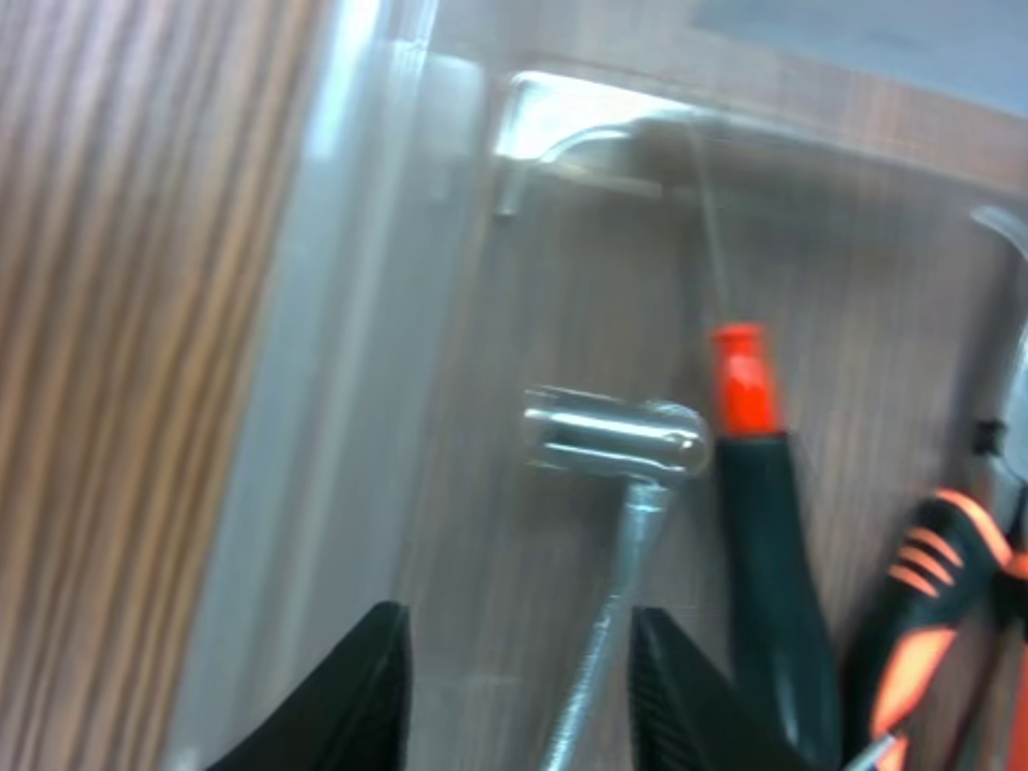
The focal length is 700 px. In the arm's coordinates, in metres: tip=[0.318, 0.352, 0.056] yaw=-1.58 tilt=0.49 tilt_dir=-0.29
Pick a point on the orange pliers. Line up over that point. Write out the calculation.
Orange pliers: pixel (988, 538)
Going straight down, the gripper lands at: (478, 544)
Gap right in the picture: about 0.117 m
Gap up in the picture: about 0.002 m
Picture right, in the arm's axes = (cos(yaw), sin(yaw)) = (cos(-1.58), sin(-1.58)) = (-0.009, -1.000)
Picture up, in the arm's axes = (-sin(yaw), cos(yaw)) = (1.000, -0.009)
Move = gap right * picture right + gap up * picture up = 0.117 * (-0.009, -1.000) + 0.002 * (1.000, -0.009) = (0.001, -0.117) m
Goal = tip + move = (0.318, 0.352) + (0.001, -0.117) = (0.319, 0.235) m
Length of the move = sqrt(0.001^2 + (-0.117)^2) = 0.117 m
Lined up to begin with (within 0.02 m)? 0.117 >= 0.02, so no
